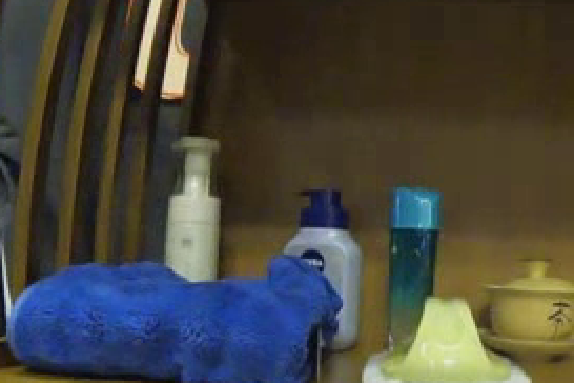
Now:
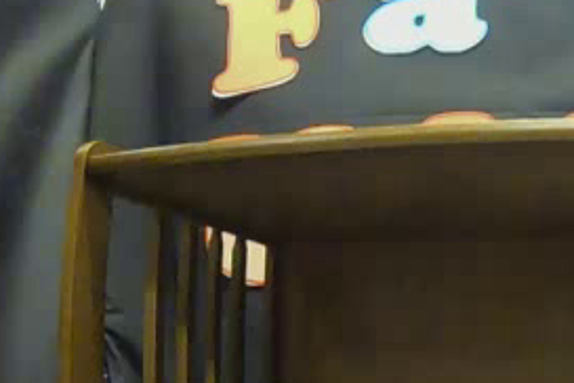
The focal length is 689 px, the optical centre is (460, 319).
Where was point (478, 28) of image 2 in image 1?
out of view
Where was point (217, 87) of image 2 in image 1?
out of view
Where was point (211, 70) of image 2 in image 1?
out of view
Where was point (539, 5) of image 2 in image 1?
out of view
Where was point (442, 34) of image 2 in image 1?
out of view
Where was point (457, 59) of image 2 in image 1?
out of view
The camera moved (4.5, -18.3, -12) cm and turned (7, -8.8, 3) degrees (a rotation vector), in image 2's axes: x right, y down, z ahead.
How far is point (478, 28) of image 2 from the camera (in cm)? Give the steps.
In image 1: out of view, so can't triangulate
Depth by eye ≈ 124.8 cm
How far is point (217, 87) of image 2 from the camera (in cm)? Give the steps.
In image 1: out of view, so can't triangulate
Depth by eye ≈ 132.5 cm
